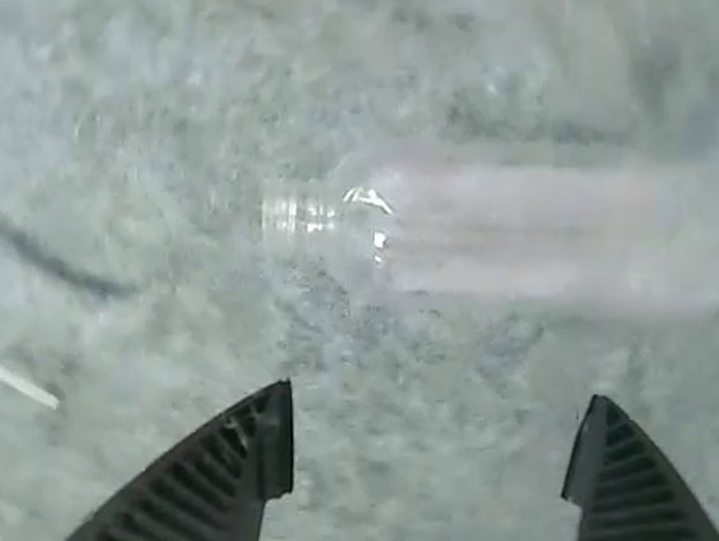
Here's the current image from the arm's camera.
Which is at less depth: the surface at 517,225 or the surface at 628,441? the surface at 628,441
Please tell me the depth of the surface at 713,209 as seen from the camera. The depth is 21.1 centimetres.
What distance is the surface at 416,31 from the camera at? It's roughly 19.7 centimetres from the lens.
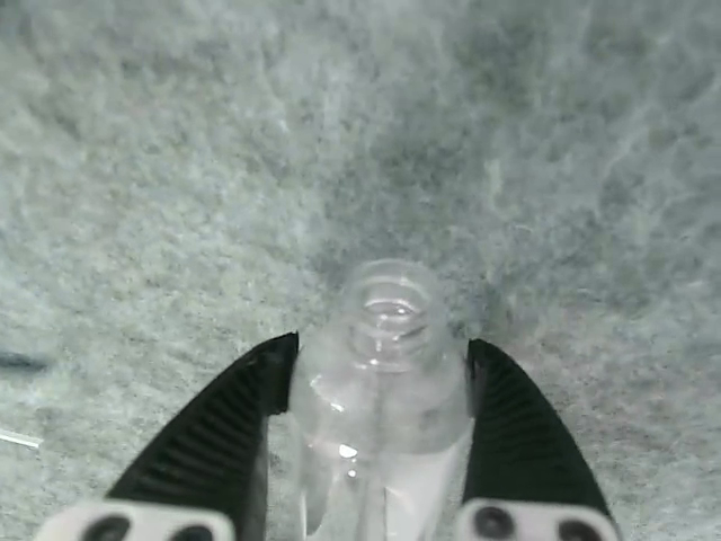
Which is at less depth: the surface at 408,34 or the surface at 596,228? the surface at 408,34
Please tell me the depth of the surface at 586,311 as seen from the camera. The depth is 13.2 centimetres.
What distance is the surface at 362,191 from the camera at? It's roughly 11.4 centimetres from the lens.
